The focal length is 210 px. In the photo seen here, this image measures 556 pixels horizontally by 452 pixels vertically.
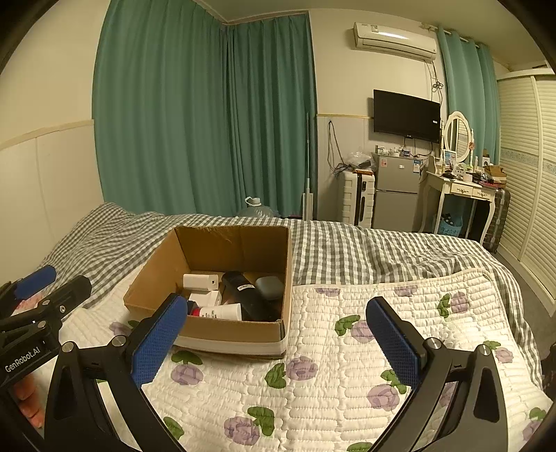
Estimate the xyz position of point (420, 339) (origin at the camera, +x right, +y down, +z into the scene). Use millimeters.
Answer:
(55, 41, 62)

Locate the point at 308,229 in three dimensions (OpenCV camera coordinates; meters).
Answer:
(0.078, -0.009, 0.533)

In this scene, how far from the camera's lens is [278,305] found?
0.336 meters

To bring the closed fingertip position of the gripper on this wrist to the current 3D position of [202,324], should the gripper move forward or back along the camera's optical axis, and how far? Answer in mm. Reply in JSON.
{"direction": "forward", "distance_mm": 85}

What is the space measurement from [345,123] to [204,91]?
135.7 centimetres

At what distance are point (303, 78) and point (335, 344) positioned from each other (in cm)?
228.4

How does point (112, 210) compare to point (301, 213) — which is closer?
point (112, 210)

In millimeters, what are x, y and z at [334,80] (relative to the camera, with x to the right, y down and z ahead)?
(559, -1507, 1660)

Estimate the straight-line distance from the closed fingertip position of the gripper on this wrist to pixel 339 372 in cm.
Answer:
19.6

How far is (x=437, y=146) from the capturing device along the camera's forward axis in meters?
1.592

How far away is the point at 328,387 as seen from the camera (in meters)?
0.214

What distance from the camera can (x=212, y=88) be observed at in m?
1.640

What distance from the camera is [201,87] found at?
4.805ft

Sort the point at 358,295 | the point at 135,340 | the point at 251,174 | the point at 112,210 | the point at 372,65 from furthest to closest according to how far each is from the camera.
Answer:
the point at 251,174 > the point at 372,65 > the point at 112,210 > the point at 358,295 > the point at 135,340

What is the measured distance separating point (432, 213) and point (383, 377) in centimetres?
210.8

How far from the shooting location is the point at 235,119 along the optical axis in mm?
2020

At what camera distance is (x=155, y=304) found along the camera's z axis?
296 millimetres

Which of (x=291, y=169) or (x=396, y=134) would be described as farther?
(x=291, y=169)

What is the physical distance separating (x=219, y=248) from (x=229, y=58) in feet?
7.661

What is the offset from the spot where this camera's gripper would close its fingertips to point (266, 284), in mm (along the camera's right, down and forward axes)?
(-20, 51, 229)

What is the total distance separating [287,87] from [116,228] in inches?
80.18

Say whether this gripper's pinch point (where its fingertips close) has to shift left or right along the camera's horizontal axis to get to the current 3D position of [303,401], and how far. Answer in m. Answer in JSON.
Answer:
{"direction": "right", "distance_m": 0.030}

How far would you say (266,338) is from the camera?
0.222 m

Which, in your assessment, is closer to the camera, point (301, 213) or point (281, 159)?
point (281, 159)

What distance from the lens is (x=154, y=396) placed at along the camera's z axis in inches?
7.72

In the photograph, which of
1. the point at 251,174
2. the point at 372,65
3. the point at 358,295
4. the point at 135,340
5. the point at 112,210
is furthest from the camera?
the point at 251,174

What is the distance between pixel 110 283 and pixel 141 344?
0.393 meters
